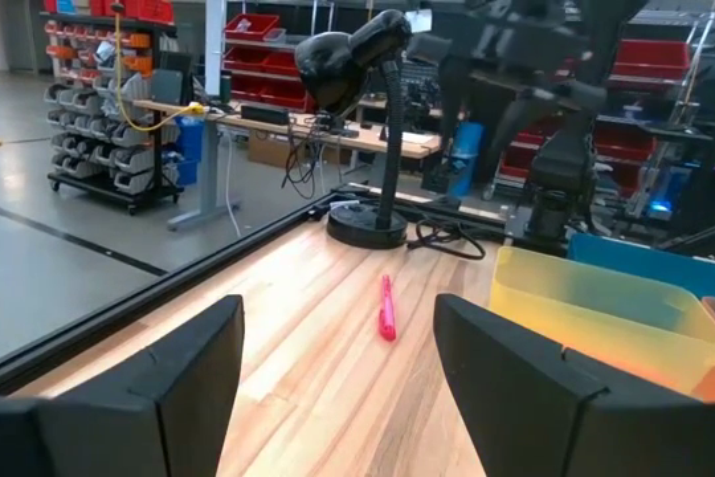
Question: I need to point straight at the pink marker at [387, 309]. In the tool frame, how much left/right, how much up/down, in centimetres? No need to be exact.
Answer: 8 centimeters to the right, then 17 centimeters down

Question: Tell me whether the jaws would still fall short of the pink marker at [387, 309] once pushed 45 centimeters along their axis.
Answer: No

